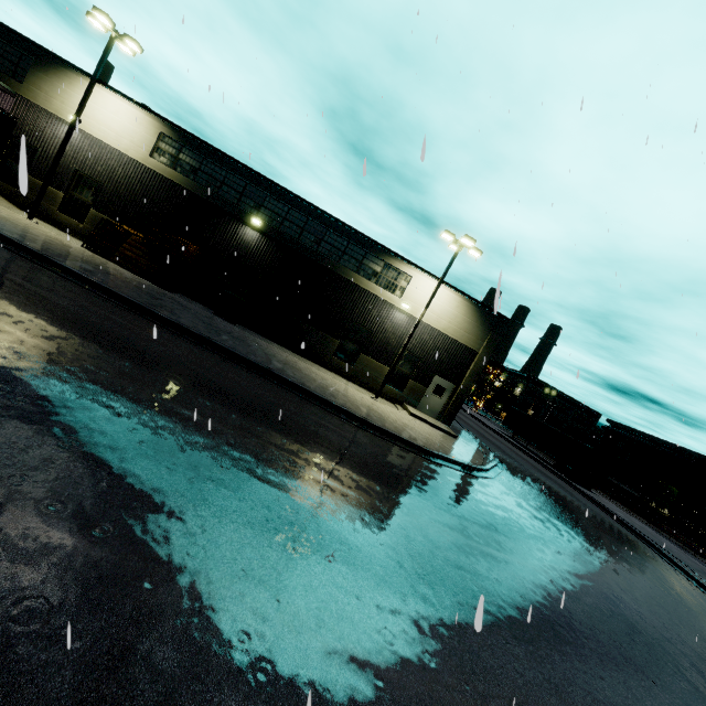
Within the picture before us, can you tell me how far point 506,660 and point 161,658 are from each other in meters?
4.81

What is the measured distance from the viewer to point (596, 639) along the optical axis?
714cm

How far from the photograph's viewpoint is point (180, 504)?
15.1 ft

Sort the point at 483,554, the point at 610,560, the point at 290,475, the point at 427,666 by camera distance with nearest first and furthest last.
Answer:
the point at 427,666 → the point at 290,475 → the point at 483,554 → the point at 610,560

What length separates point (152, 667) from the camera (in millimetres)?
2783

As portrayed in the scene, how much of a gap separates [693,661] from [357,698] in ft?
34.8

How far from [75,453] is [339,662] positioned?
13.1 ft

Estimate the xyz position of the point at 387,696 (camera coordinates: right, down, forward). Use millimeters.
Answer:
(355, 3510, 3605)

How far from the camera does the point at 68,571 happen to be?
3.13 m

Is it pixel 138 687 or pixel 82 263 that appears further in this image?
pixel 82 263

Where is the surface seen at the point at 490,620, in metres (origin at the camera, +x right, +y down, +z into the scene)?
(2.27, 4.41, 5.82)

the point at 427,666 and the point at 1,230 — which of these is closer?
the point at 427,666

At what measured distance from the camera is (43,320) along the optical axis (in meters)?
7.70

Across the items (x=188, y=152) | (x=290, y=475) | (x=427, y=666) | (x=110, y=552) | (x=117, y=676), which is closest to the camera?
(x=117, y=676)

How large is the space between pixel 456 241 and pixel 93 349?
17.4 metres

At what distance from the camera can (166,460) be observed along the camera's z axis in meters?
5.30

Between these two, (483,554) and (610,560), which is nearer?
(483,554)

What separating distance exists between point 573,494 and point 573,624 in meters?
23.0

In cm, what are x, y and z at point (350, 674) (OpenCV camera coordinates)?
(-3, 329, 362)

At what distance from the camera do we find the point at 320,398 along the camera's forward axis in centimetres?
1302

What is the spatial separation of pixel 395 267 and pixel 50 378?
58.9 ft

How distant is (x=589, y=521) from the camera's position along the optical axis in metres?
19.3

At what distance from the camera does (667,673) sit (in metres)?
7.35
